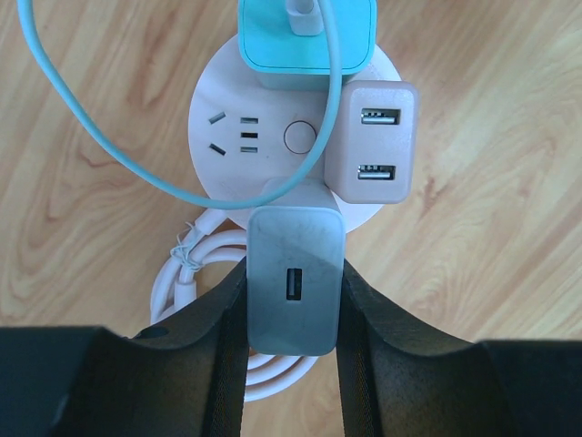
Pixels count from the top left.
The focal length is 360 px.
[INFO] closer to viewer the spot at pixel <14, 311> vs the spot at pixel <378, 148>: spot at pixel <378, 148>
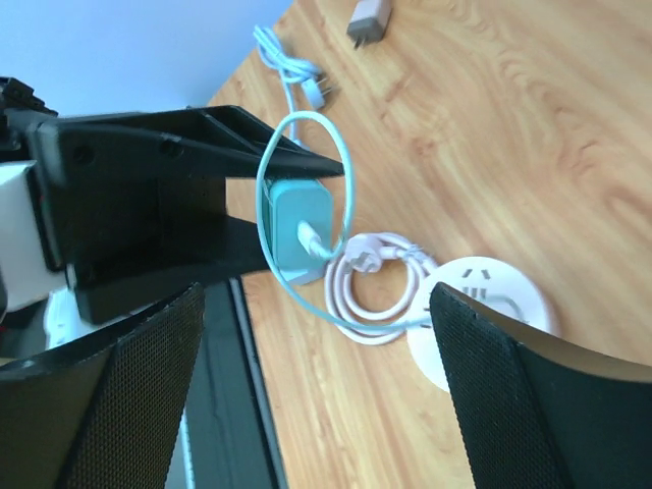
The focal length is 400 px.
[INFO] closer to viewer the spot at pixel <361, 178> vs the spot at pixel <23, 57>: spot at pixel <361, 178>
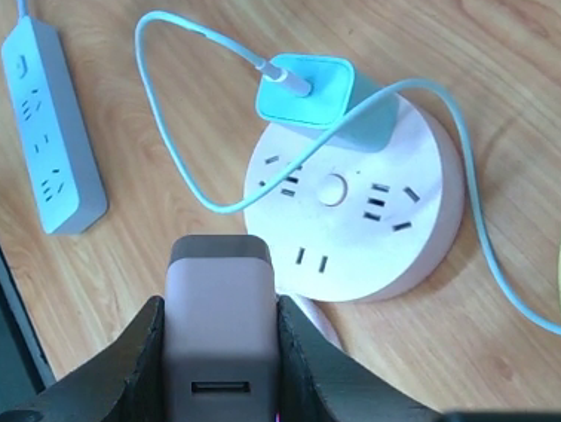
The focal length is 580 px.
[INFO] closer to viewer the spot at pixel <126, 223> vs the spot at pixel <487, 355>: spot at pixel <487, 355>
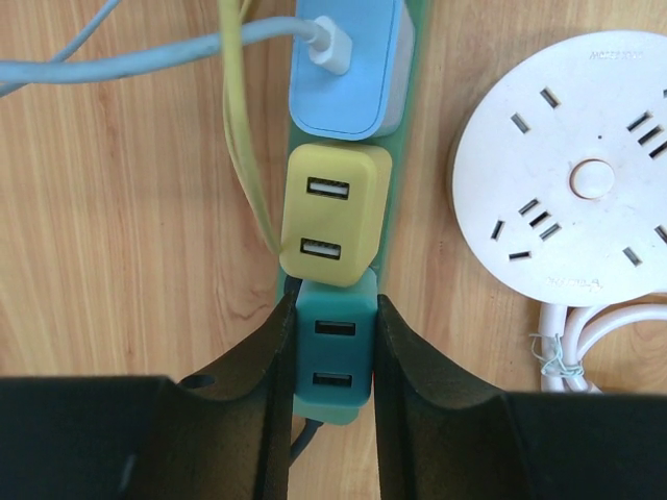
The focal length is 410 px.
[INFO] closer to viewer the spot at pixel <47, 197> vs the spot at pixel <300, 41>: spot at pixel <300, 41>
